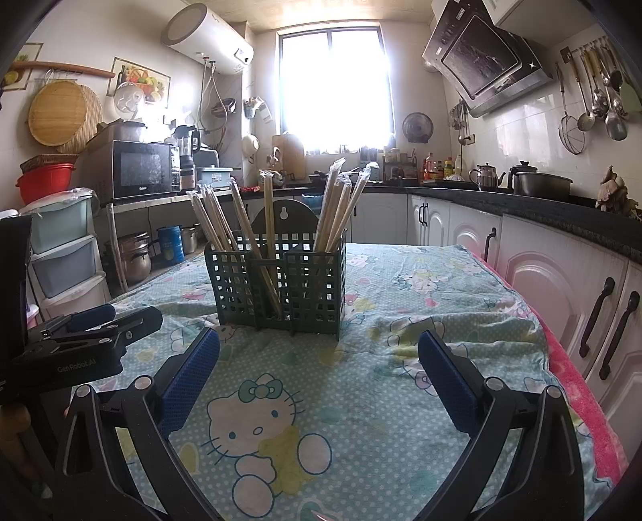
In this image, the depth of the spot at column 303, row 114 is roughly 7 feet.
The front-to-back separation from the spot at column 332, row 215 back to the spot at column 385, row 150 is 6 feet.
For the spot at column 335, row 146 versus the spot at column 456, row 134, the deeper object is the spot at column 335, row 146.
